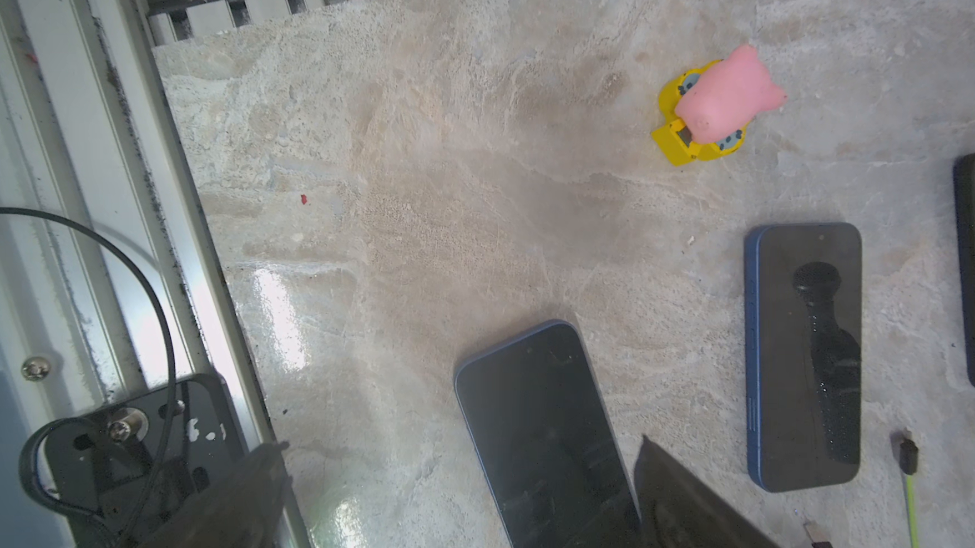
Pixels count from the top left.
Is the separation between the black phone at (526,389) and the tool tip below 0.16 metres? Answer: Yes.
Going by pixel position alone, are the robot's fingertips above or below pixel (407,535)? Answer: Above.
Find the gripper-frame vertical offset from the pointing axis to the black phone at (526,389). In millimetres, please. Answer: Down by 59 millimetres.
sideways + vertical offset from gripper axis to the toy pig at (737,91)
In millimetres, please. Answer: Right by 129 millimetres / up by 67 millimetres.
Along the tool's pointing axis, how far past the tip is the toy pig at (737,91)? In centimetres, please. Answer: 12.3 centimetres.
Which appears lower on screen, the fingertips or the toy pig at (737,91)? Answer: The fingertips.
